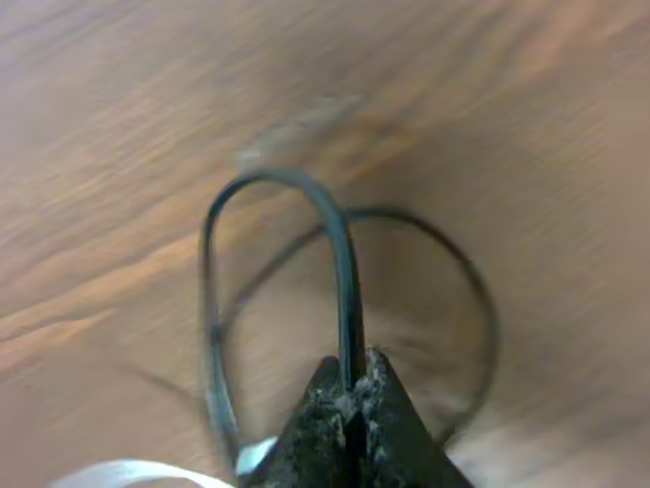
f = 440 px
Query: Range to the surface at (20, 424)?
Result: 10 in
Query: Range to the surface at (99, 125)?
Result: 11 in
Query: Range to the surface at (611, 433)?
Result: 7 in
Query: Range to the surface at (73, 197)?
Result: 11 in
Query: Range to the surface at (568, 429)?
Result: 7 in
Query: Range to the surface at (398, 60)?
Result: 10 in
